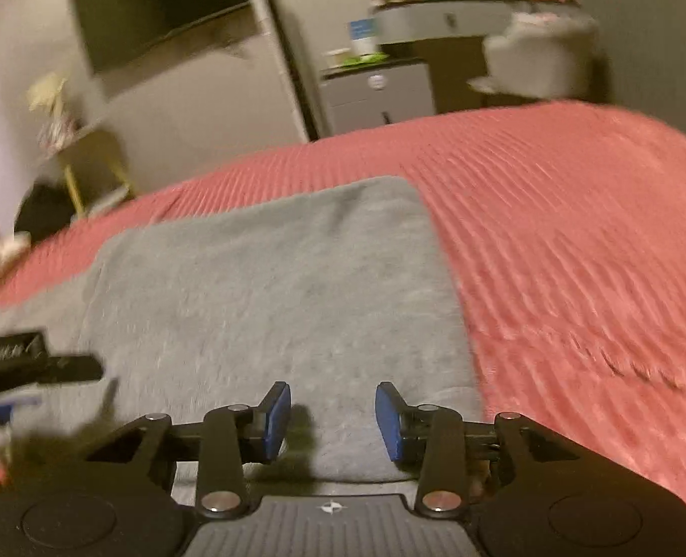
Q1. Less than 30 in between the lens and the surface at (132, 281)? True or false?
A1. True.

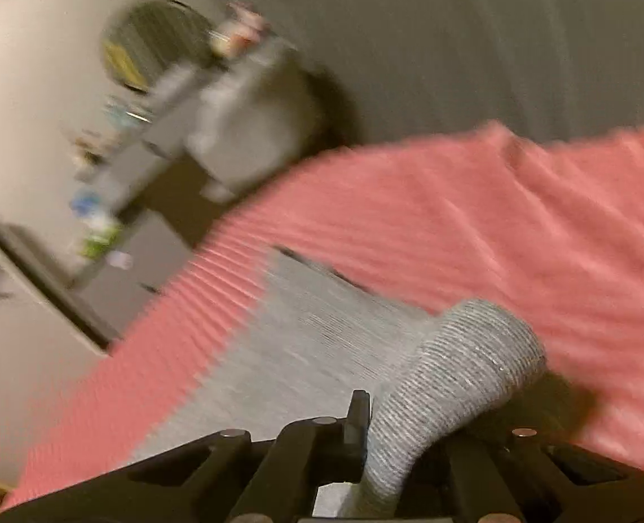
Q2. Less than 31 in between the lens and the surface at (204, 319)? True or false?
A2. True.

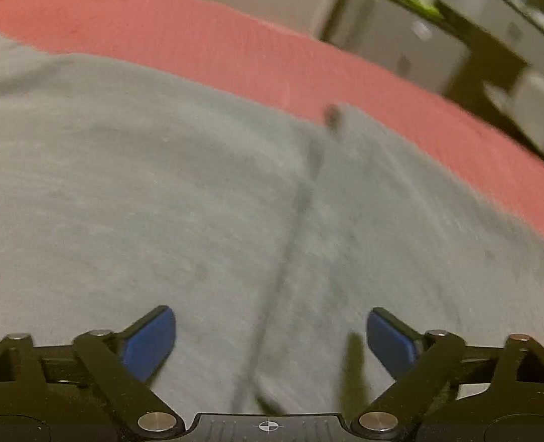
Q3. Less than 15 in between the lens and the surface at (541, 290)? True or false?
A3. True.

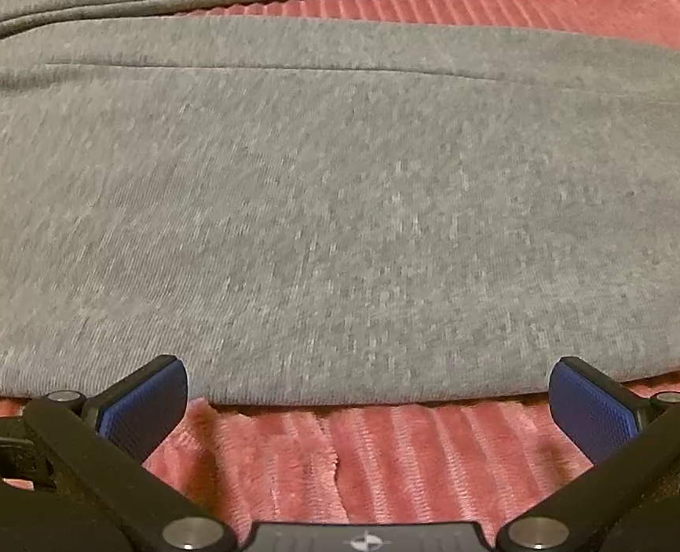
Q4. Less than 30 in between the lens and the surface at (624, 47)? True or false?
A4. True.

